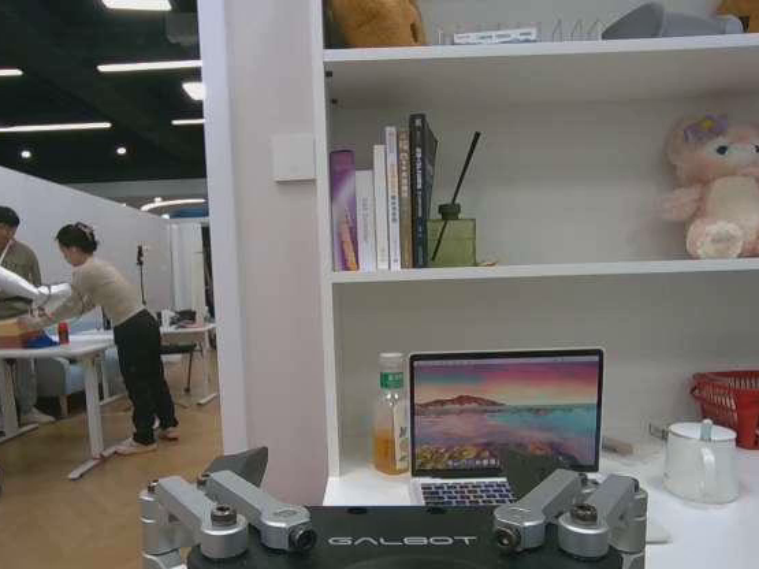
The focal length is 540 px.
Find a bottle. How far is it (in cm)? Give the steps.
Location: (390, 411)
Endpoints: (391, 353), (391, 473)
Apparent size = 473 - 353 = 120 px
Real size ~ 20.2 cm
Depth = focal length * real size / apparent size = 540 * 20.2 / 120 = 90.9 cm
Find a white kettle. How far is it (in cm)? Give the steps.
Location: (700, 452)
Endpoints: (701, 423), (701, 501)
Apparent size = 501 - 423 = 78 px
Real size ~ 11.2 cm
Depth = focal length * real size / apparent size = 540 * 11.2 / 78 = 77.5 cm
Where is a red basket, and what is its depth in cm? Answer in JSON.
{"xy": [748, 402], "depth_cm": 94.6}
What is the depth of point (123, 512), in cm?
253.5
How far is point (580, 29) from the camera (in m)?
1.029
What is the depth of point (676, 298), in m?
1.100
